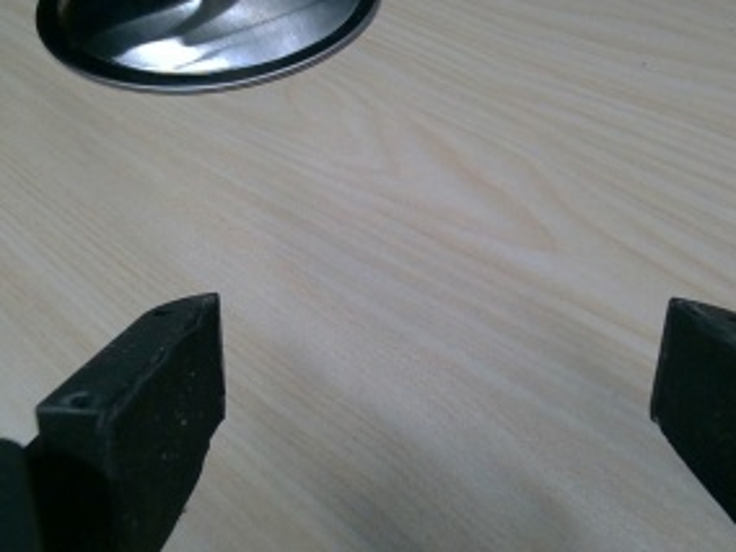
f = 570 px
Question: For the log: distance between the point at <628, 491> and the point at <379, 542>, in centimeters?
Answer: 5.8 cm

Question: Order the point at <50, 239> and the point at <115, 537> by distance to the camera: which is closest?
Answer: The point at <115, 537>

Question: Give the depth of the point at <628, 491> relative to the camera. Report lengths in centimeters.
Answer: 12.6 cm

